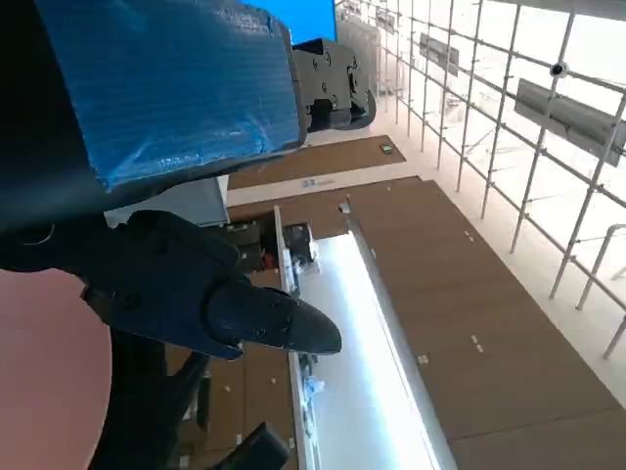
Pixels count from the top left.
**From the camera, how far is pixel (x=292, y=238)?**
316.4 centimeters

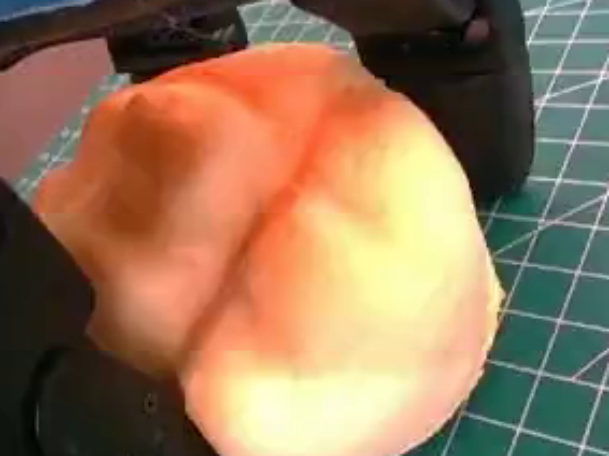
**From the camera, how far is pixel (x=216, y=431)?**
10.9 centimeters

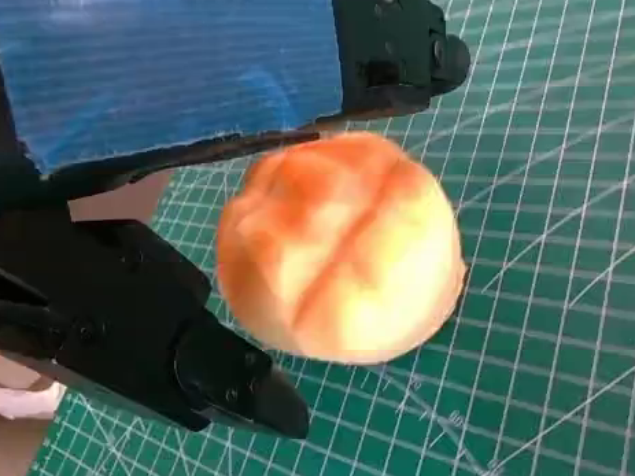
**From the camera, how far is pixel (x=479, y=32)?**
21.0 centimeters

